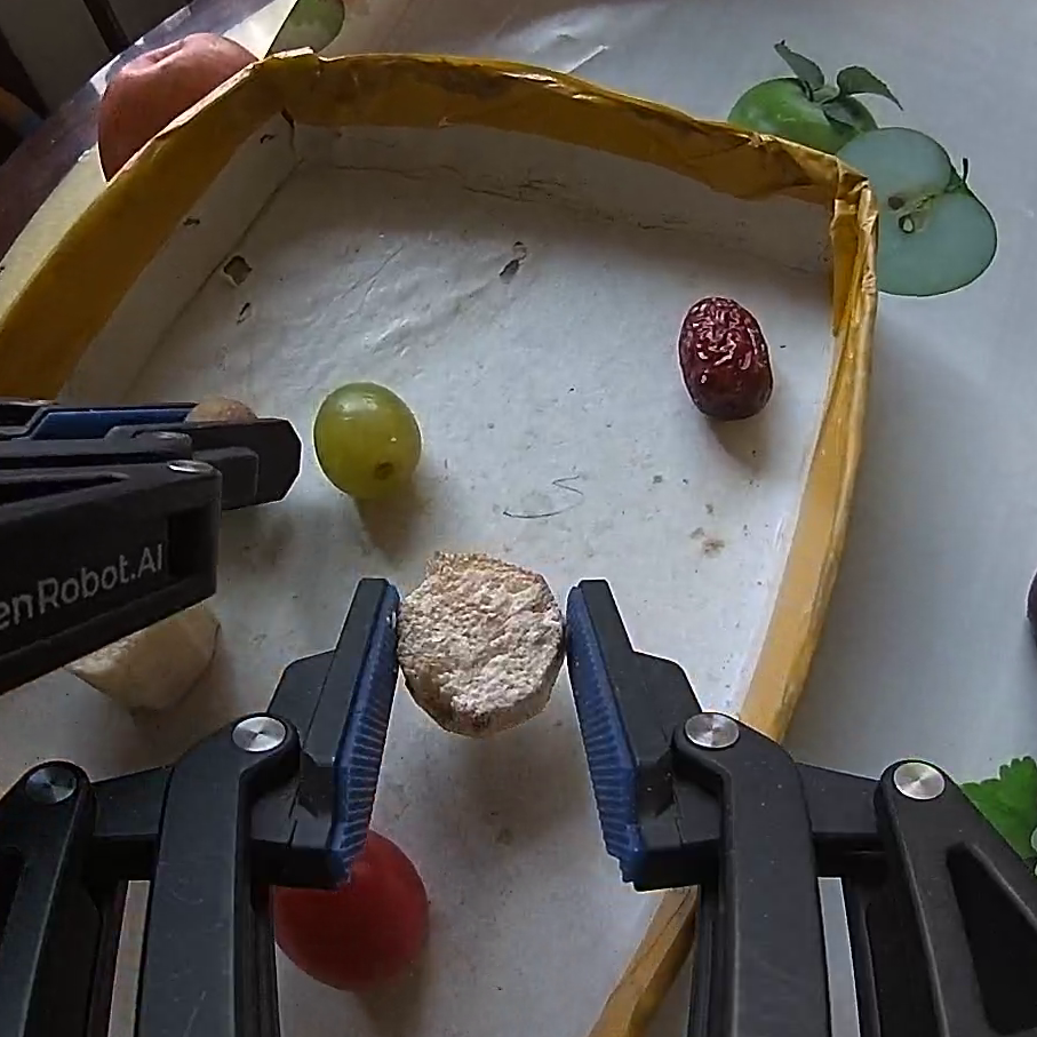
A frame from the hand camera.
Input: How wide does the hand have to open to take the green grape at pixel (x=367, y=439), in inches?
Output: 0.9 in
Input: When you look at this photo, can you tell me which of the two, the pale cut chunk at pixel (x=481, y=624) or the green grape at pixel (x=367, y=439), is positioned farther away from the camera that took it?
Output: The green grape
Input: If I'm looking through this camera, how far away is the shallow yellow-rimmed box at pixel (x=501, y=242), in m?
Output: 0.195 m
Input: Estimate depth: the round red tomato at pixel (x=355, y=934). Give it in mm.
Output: 93 mm
